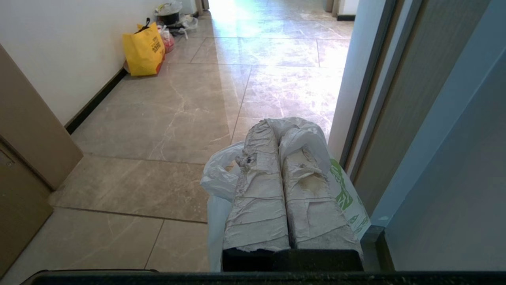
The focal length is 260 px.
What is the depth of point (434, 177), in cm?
55.8
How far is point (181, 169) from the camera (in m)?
1.03
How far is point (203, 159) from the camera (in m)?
1.06
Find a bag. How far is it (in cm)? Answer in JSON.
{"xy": [143, 44], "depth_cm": 142.9}
